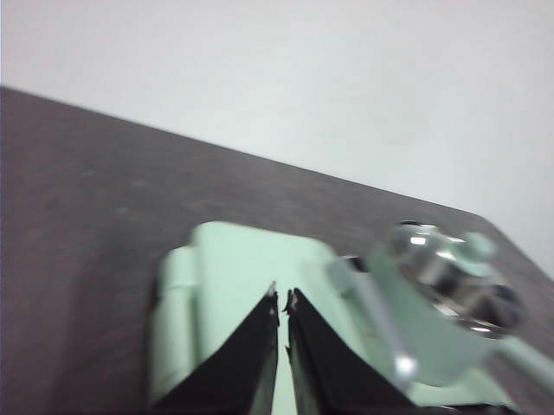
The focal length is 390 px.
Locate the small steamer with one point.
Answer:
[449, 298]

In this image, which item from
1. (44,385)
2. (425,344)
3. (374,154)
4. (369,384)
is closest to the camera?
(369,384)

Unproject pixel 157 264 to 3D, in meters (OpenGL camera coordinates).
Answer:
(-0.142, -0.064, -0.444)

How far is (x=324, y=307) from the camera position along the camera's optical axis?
1.203ft

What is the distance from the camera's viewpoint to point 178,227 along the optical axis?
1.677ft

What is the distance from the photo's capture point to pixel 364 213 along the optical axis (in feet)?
2.626

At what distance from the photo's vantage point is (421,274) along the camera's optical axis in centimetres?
43.9

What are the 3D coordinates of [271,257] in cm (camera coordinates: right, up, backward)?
(-1.2, -5.0, -39.3)

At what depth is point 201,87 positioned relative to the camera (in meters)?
0.686

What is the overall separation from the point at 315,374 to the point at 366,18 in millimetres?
735

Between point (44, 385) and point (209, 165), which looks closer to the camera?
point (44, 385)

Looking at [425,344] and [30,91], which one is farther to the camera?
[30,91]

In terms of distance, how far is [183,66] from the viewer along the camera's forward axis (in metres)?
0.656

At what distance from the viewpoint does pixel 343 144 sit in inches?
33.36

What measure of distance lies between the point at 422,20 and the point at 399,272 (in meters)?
0.559

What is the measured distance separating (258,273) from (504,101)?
80.8 cm

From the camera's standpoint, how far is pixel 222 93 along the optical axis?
2.305 feet

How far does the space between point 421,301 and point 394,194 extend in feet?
2.072
